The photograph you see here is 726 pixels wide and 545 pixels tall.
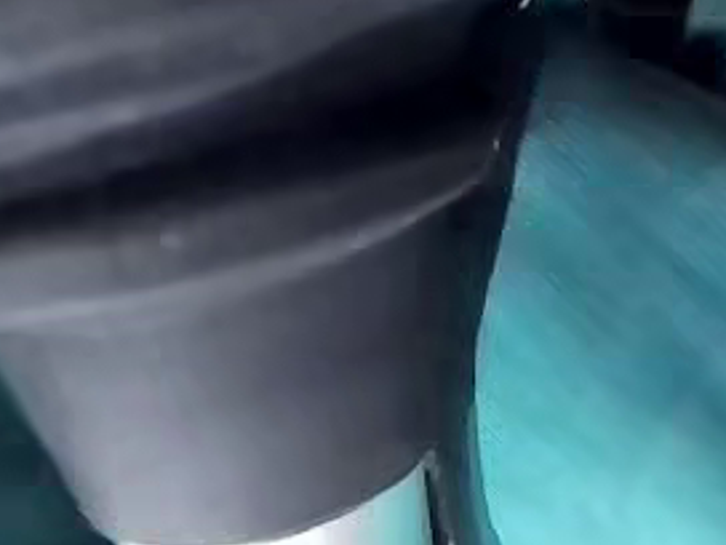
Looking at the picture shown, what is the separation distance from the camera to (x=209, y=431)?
0.220 feet

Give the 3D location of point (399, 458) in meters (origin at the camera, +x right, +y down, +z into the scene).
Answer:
(0.003, 0.017, 0.073)

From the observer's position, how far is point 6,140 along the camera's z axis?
6.0cm

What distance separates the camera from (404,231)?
6.6cm

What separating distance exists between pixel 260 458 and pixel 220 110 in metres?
0.03

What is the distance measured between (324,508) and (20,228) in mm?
32

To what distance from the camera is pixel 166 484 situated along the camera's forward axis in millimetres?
69

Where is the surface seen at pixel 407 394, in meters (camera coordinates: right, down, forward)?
(0.004, 0.011, 0.072)

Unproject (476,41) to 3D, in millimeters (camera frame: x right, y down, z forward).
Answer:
(10, -19, 69)

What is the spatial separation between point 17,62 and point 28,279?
0.01 metres

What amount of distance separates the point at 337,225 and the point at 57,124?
0.064 ft

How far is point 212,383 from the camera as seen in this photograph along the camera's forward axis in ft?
0.21

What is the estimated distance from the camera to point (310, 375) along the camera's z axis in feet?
0.22

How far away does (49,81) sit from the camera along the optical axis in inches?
2.21

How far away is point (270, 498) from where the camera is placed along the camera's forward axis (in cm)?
7.0

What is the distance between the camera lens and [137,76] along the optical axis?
5.5 centimetres
